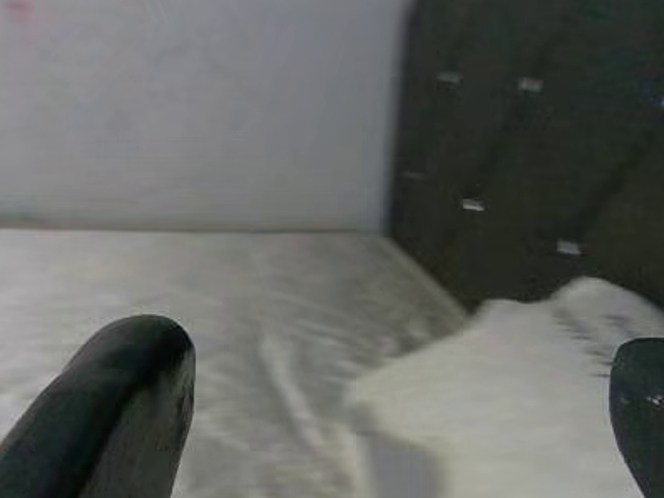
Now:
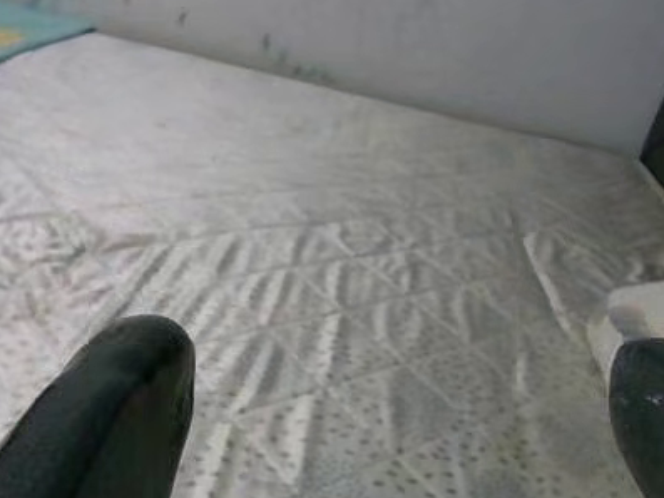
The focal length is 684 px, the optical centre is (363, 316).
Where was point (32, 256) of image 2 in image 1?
out of view
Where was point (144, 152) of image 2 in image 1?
out of view
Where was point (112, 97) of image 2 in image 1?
out of view
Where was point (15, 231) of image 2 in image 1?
out of view
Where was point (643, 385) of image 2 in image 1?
on the gripper
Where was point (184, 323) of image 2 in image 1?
out of view
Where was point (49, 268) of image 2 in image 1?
out of view
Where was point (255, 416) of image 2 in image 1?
out of view
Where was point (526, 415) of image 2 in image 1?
out of view
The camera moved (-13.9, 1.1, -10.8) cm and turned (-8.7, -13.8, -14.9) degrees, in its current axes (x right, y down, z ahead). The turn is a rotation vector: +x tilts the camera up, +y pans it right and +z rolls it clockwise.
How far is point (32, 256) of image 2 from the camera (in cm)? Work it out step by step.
Match in image 1: out of view, so can't triangulate
Depth ≈ 68.5 cm
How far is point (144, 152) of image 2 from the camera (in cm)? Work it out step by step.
Match in image 1: out of view, so can't triangulate
Depth ≈ 94.2 cm
